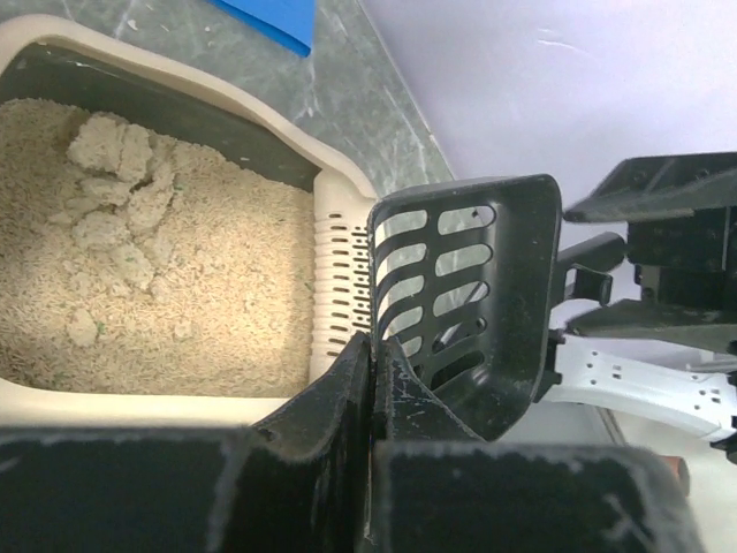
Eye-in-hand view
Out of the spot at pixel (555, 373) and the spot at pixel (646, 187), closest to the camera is the spot at pixel (646, 187).
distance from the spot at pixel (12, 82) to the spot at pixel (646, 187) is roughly 41 centimeters
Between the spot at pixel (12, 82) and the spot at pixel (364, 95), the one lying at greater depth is the spot at pixel (364, 95).
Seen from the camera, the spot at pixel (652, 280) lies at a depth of 27 centimeters.
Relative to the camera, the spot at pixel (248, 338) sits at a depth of 45 centimeters.
